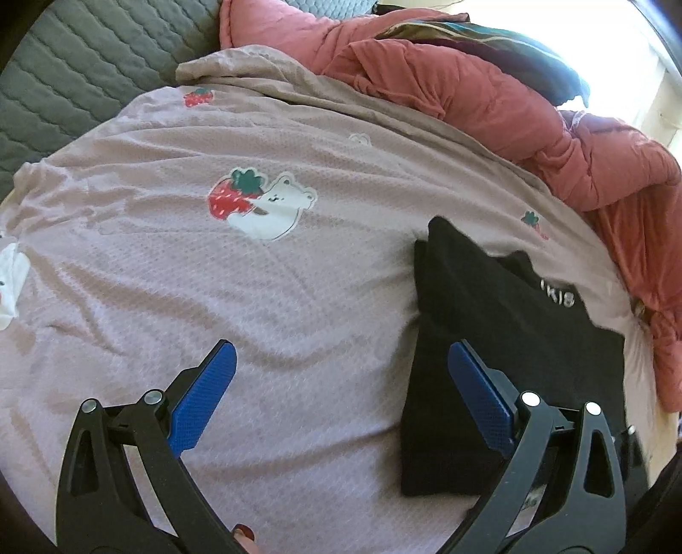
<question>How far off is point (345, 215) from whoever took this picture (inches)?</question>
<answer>9.2 inches</answer>
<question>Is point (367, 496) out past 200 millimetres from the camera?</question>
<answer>No</answer>
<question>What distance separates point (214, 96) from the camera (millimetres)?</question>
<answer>318 millimetres</answer>
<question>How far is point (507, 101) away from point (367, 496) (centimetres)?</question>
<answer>57.6 centimetres</answer>
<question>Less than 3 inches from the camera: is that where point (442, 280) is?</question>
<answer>No</answer>
